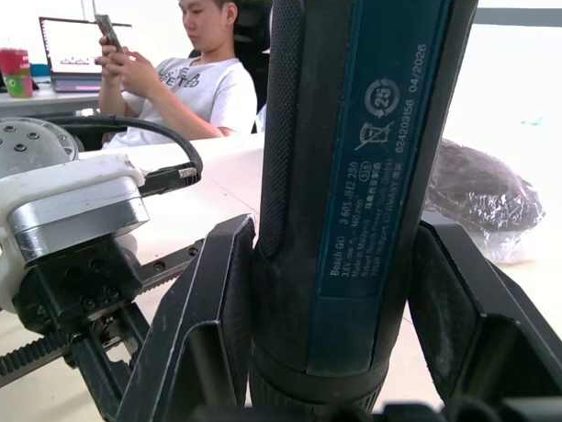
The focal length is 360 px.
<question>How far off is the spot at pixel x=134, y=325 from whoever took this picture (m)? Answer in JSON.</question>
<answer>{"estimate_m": 0.149}</answer>
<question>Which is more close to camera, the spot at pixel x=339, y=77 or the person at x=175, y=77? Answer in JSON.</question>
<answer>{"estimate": "spot at pixel x=339, y=77"}</answer>
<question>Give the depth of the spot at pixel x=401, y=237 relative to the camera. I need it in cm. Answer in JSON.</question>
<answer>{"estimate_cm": 6.9}</answer>
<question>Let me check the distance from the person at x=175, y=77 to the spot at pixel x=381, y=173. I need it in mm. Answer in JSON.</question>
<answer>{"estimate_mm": 1079}</answer>
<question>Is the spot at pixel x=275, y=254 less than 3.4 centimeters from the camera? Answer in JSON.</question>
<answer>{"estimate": false}</answer>
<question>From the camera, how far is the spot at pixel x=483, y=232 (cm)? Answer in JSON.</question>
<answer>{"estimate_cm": 35.1}</answer>
